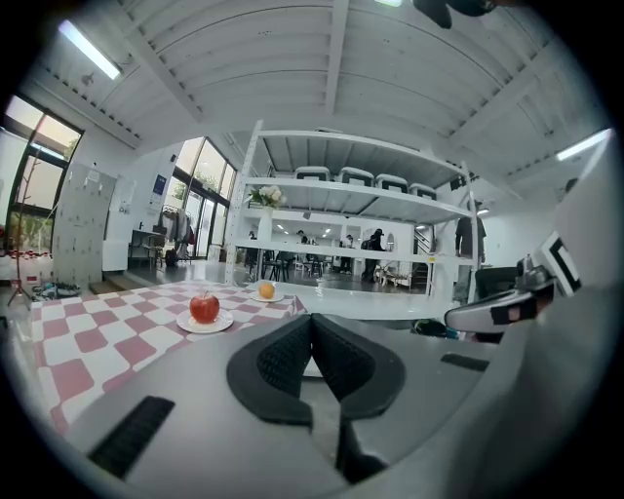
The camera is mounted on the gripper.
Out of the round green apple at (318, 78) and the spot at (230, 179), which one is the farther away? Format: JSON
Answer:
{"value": null}
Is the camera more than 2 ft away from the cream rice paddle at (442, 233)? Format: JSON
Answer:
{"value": null}
